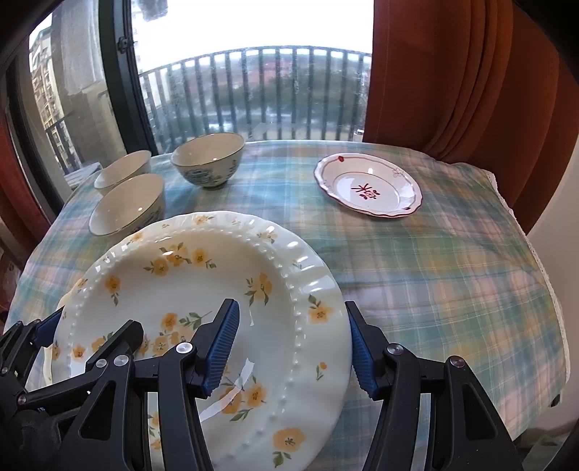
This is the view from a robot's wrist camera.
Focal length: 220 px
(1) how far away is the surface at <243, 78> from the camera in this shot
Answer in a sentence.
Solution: Its depth is about 470mm.
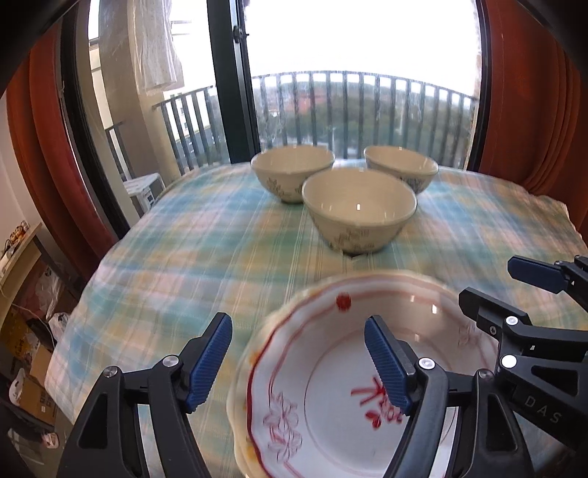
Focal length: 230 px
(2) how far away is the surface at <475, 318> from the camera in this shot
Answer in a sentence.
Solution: Its depth is about 99mm.
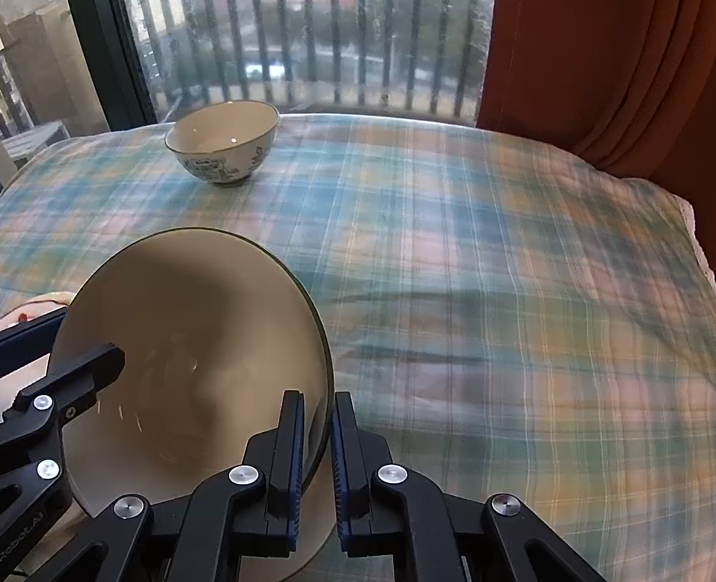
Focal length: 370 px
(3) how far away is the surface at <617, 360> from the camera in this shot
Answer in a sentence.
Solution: Its depth is about 270mm.
